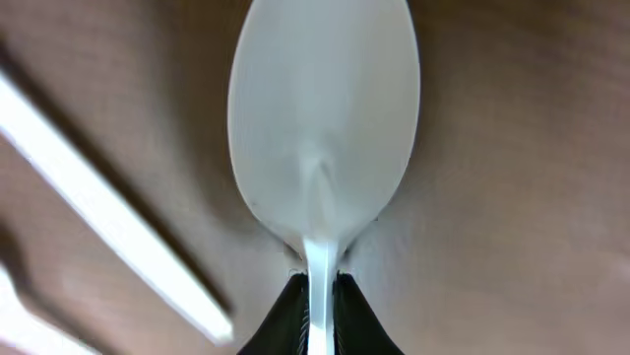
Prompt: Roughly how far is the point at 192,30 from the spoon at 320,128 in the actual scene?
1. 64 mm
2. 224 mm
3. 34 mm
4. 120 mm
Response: 3. 34 mm

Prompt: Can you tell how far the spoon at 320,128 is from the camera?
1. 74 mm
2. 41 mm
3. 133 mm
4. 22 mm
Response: 1. 74 mm

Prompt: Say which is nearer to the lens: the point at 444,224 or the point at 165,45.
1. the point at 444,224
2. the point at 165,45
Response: 2. the point at 165,45

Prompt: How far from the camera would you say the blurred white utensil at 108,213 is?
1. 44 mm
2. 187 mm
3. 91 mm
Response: 3. 91 mm

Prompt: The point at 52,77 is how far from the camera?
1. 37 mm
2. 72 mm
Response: 2. 72 mm

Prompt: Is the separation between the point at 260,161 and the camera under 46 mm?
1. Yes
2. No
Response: 2. No

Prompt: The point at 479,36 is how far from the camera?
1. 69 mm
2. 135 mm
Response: 1. 69 mm

